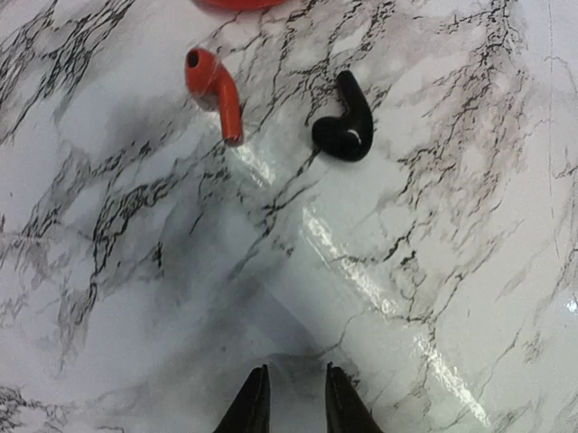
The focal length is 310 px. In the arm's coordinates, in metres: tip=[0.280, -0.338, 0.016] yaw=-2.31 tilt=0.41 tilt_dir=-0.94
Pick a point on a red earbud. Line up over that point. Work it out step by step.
Red earbud: pixel (208, 76)
Where the gripper would land: (296, 371)
Gap right in the image ≈ -0.025 m
Gap up in the image ≈ 0.097 m
Image right, in the arm's axes = (cos(yaw), sin(yaw)) = (cos(-2.31), sin(-2.31)) = (-0.674, -0.739)
Image up, in the arm's axes = (-sin(yaw), cos(yaw)) = (0.739, -0.674)
Move = gap right * image right + gap up * image up = -0.025 * (-0.674, -0.739) + 0.097 * (0.739, -0.674) = (0.089, -0.047) m
Goal = tip + move = (0.280, -0.338) + (0.089, -0.047) = (0.369, -0.385) m
Distance to move = sqrt(0.089^2 + (-0.047)^2) = 0.101 m
Lined up before the move (within 0.02 m)? 0.101 >= 0.02, so no
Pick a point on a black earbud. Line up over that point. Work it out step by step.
Black earbud: pixel (344, 137)
Where the gripper would land: (296, 371)
Gap right in the image ≈ 0.016 m
Gap up in the image ≈ 0.078 m
Image right, in the arm's axes = (cos(yaw), sin(yaw)) = (cos(-2.31), sin(-2.31)) = (-0.674, -0.739)
Image up, in the arm's axes = (-sin(yaw), cos(yaw)) = (0.739, -0.674)
Move = gap right * image right + gap up * image up = 0.016 * (-0.674, -0.739) + 0.078 * (0.739, -0.674) = (0.047, -0.064) m
Goal = tip + move = (0.280, -0.338) + (0.047, -0.064) = (0.327, -0.402) m
Distance to move = sqrt(0.047^2 + (-0.064)^2) = 0.079 m
Lined up before the move (within 0.02 m)? 0.079 >= 0.02, so no
